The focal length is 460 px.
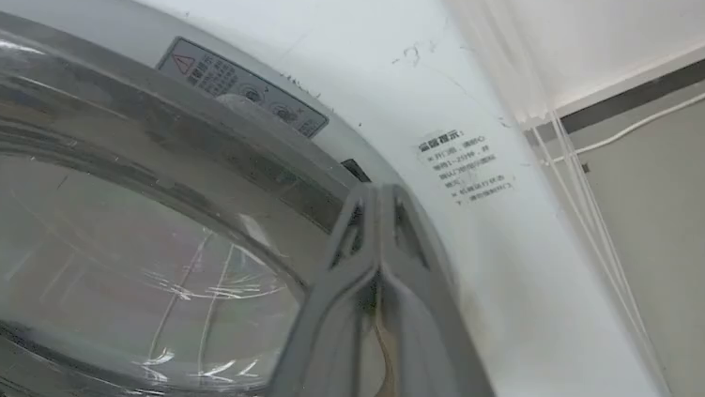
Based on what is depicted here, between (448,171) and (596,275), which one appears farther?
(596,275)

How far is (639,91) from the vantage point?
75.1 cm

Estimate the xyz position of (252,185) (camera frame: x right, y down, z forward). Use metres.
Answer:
(-0.038, -0.005, 0.178)

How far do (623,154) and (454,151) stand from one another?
67.4cm

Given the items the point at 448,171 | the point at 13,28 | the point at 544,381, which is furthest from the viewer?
the point at 544,381

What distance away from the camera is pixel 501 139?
19.8 centimetres

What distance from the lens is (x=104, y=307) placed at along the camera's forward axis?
0.407 meters

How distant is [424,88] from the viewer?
0.187 m

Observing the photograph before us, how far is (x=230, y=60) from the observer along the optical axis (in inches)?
7.14

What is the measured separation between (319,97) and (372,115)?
0.024 metres

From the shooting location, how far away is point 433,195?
228mm

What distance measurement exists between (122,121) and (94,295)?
0.294 meters

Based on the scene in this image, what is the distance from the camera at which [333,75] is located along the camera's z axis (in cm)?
18.9

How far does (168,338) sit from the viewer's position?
427mm

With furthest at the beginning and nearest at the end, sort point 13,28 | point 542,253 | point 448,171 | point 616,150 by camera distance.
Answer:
point 616,150
point 542,253
point 448,171
point 13,28

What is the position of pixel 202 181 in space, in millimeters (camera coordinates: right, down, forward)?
(-57, -7, 177)

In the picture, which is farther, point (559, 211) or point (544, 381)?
point (544, 381)

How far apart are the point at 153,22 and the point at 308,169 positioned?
0.081 m

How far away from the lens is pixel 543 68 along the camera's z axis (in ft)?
2.454

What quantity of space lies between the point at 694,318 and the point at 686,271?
6.6 cm

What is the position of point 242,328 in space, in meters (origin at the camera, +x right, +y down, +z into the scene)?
(-0.094, 0.110, 0.402)

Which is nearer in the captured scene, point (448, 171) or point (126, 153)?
point (126, 153)

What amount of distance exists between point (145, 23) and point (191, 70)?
0.024 m
